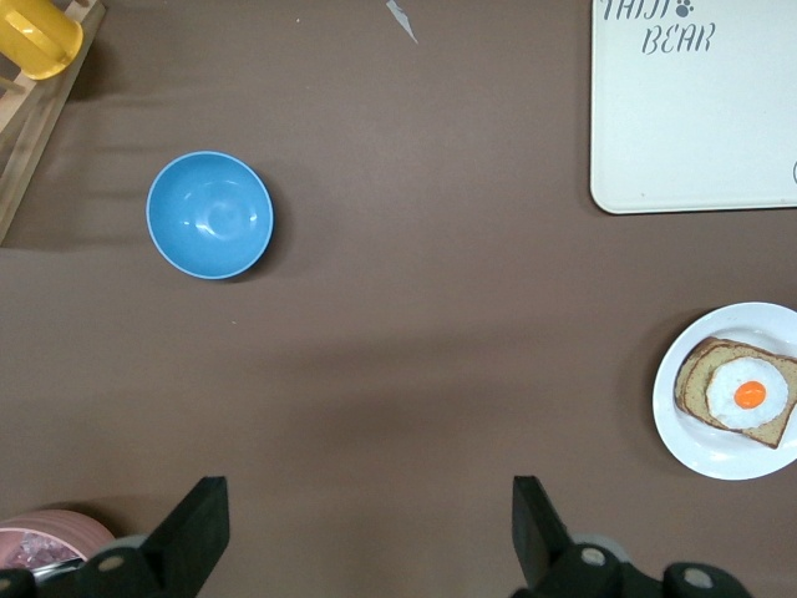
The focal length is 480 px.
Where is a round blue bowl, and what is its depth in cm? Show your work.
Location: (208, 204)
Endpoints: (210, 151), (210, 278)
Apparent size = 278 - 151 = 127 px
Physical size ~ 13.6 cm
Distance from the camera = focal length * physical size / apparent size = 480 * 13.6 / 127 = 51.4 cm
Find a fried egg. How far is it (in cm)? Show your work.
Location: (749, 391)
Endpoints: (747, 358), (747, 427)
Apparent size = 427 - 358 = 69 px
Physical size ~ 8.1 cm
Distance from the camera = focal length * physical size / apparent size = 480 * 8.1 / 69 = 56.3 cm
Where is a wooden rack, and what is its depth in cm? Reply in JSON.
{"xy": [31, 105], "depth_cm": 50.6}
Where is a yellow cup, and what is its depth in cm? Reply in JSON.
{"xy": [40, 37], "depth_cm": 44.9}
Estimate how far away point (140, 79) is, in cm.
54.1
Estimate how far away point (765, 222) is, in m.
0.576
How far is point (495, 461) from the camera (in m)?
0.611
